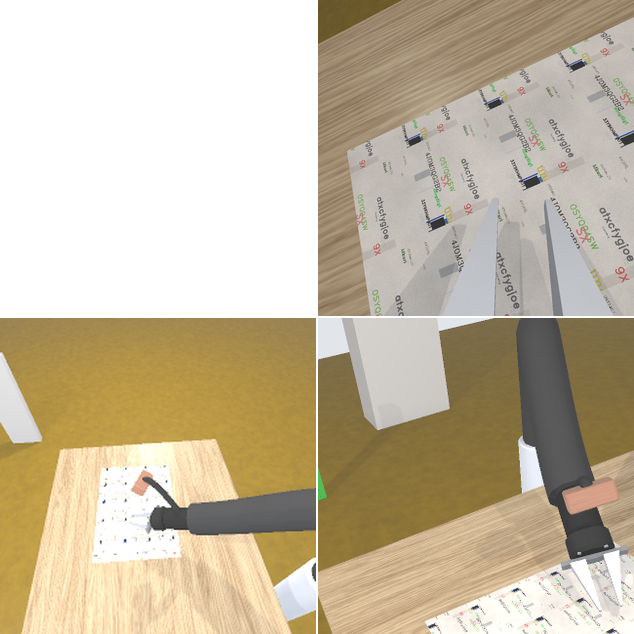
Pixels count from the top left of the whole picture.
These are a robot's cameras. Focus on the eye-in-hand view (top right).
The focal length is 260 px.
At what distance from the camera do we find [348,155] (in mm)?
195

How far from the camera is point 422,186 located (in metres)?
0.17

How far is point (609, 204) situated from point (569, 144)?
4.0 centimetres

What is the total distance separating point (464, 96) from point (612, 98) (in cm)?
9.6

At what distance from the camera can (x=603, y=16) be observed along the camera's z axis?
0.591 feet

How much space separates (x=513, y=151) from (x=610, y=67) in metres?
0.08

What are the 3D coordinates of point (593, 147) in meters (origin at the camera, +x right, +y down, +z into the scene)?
(0.068, -0.006, 0.148)

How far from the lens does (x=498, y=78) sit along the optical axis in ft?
0.61

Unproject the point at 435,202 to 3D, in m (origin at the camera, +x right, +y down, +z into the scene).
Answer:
(-0.025, 0.027, 0.163)

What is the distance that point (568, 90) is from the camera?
16.6 cm

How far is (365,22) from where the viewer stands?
24.9 centimetres

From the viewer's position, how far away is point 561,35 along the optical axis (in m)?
0.18

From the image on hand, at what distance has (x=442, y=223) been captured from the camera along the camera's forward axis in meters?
0.16

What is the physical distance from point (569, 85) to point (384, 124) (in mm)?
132

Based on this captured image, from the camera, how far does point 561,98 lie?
6.51 inches

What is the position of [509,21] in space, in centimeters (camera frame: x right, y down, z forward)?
(2.6, -10.5, 20.2)

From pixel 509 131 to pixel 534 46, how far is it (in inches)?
2.74

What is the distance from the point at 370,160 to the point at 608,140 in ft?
0.51
